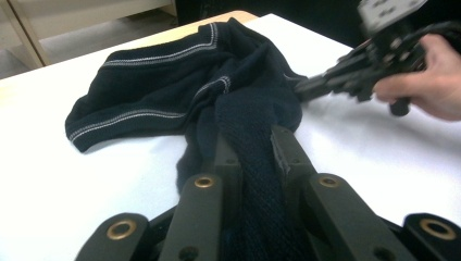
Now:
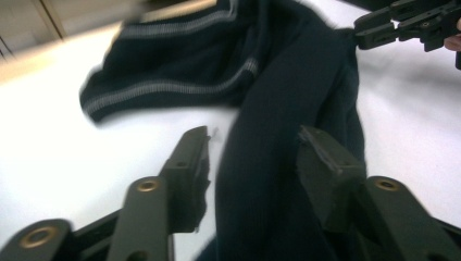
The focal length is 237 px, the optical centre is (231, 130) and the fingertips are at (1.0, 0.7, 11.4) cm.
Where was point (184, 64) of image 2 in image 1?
[166, 90]
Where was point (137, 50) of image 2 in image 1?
[122, 77]
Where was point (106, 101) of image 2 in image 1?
[93, 130]
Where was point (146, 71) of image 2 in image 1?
[130, 99]
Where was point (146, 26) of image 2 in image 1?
[130, 53]
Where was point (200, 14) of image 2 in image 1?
[183, 42]
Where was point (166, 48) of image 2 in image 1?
[150, 74]
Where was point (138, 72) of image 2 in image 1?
[123, 100]
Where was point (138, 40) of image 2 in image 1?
[123, 67]
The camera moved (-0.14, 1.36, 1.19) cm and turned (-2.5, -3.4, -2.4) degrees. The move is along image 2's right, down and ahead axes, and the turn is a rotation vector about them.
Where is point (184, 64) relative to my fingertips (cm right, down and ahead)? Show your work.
Match in image 1: (166, 90)
Lens distortion: small
With the camera's turn undone = (166, 90) rotated by (2.5, 3.4, 2.4) degrees = (182, 78)
Parallax in y = 78 - 64 = 14 px
Pixels from centre = 78 - 130 = -52 px
Depth = (focal length * move down - pixels from centre * move ahead) / parallax = (237 * 1.36 - (-52) * 1.19) / 14 = (322.32 - (-61.88)) / 14 = 384.2 / 14 = 27.4 cm
Right of the camera = (x - centre x) * depth / focal length = (184 - 231) * 27.4 / 237 = -5.4 cm
Down from the camera = (y - centre y) * depth / focal length = (64 - 130) * 27.4 / 237 = -7.6 cm
From the fingertips = (right, down, depth) - fingertips = (-5.4, -7.6, 27.4) - (1.0, 0.7, 11.4) = (-6.4, -8.3, 16.0) cm
Between the fingers? no
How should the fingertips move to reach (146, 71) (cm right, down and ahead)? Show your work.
Match in image 1: (130, 99)
Lens distortion: small
With the camera's turn undone = (130, 99) rotated by (2.5, 3.4, 2.4) degrees = (147, 85)
Parallax in y = 85 - 71 = 14 px
Pixels from centre = 85 - 130 = -45 px
Depth = (focal length * move down - pixels from centre * move ahead) / parallax = (237 * 1.36 - (-45) * 1.19) / 14 = (322.32 - (-53.55)) / 14 = 375.87 / 14 = 26.8 cm
Right of the camera = (x - centre x) * depth / focal length = (146 - 231) * 26.8 / 237 = -9.6 cm
Down from the camera = (y - centre y) * depth / focal length = (71 - 130) * 26.8 / 237 = -6.7 cm
From the fingertips = (right, down, depth) - fingertips = (-9.6, -6.7, 26.8) - (1.0, 0.7, 11.4) = (-10.6, -7.4, 15.4) cm
Between the fingers? no
